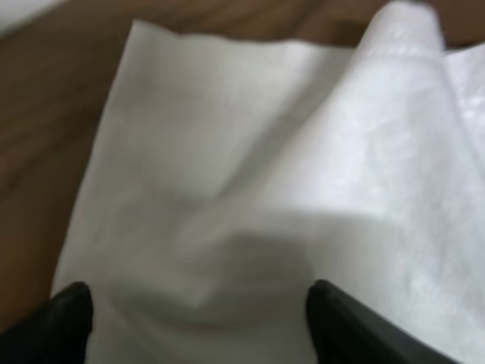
Along the approach direction, how far must the gripper still advance to reach the white cloth @ column 302, row 162?
0.026 metres
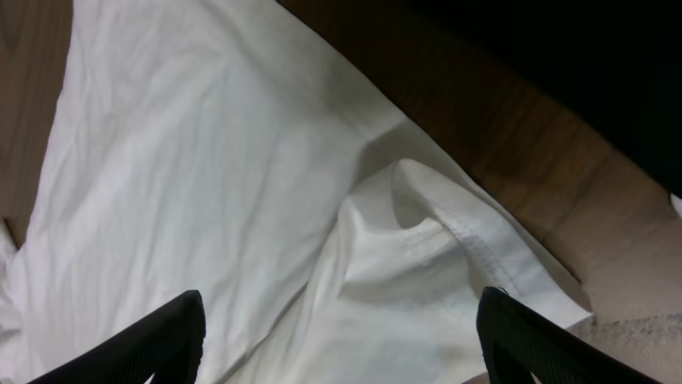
Along the approach direction, how far must the gripper still advance to reach the white fabric @ column 224, row 128?
0.133 metres
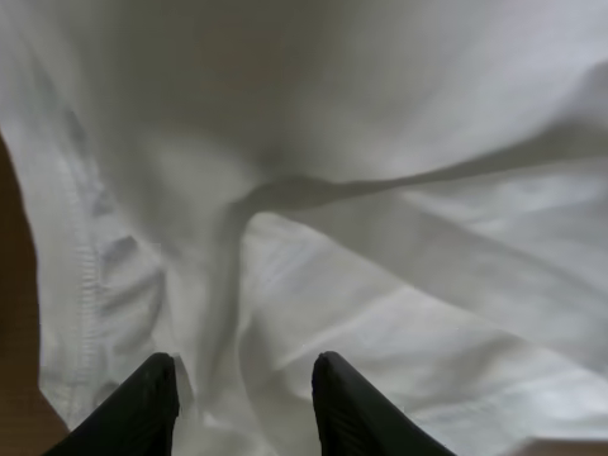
Along the approach direction, how far must the gripper still advance to reach the white fabric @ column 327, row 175?
0.047 metres
